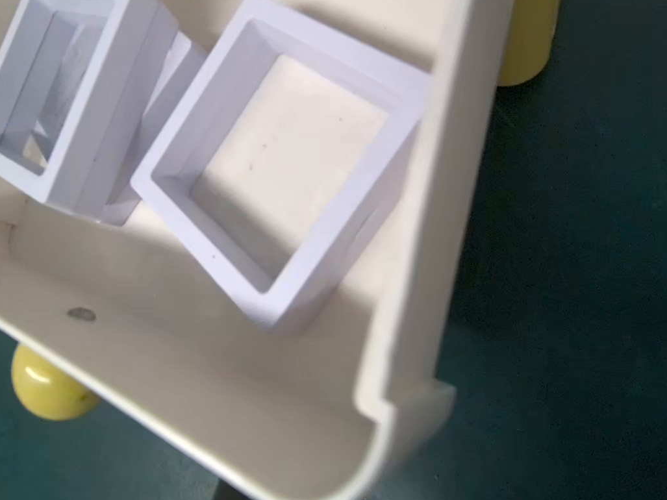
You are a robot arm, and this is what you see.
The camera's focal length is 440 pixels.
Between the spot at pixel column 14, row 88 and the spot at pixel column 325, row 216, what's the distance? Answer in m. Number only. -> 0.129
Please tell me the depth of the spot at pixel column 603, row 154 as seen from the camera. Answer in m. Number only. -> 0.188
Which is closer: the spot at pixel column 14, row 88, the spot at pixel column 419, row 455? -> spot at pixel column 14, row 88
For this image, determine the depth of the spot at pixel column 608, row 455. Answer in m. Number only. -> 0.165
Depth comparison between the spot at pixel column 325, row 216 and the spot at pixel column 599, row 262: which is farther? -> spot at pixel column 599, row 262
